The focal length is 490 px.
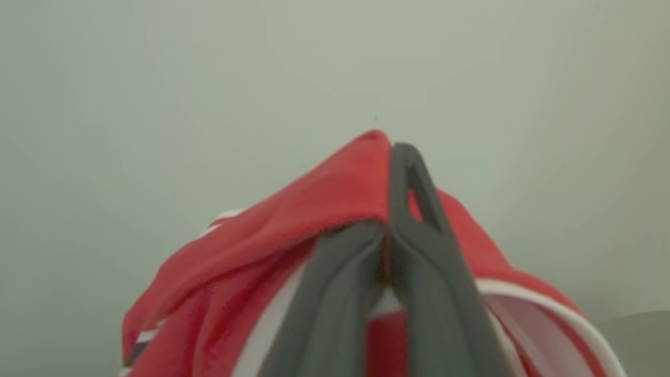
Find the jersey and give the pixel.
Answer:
(191, 325)

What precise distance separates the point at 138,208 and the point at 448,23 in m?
0.47

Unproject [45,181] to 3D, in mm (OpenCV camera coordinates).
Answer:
(-350, -8, 615)

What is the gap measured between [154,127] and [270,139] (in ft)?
0.47

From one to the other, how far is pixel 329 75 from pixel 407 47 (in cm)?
11.1

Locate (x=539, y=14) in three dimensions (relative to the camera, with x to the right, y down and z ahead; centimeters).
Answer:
(29.0, -24.7, 68.3)

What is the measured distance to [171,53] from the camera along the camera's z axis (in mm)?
589

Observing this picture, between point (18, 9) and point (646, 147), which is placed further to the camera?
point (646, 147)

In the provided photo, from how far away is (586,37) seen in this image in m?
0.72

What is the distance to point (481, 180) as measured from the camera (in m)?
0.77

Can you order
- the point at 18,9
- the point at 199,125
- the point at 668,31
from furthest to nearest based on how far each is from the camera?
1. the point at 668,31
2. the point at 199,125
3. the point at 18,9

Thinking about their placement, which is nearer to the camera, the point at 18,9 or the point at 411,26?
the point at 18,9

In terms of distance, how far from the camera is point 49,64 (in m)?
0.56

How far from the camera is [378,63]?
65.5 centimetres

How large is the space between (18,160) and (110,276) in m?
0.19

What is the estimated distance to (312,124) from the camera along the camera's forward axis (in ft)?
2.19

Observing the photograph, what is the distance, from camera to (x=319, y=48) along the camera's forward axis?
628mm

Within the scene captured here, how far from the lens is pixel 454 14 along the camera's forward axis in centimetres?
65.1
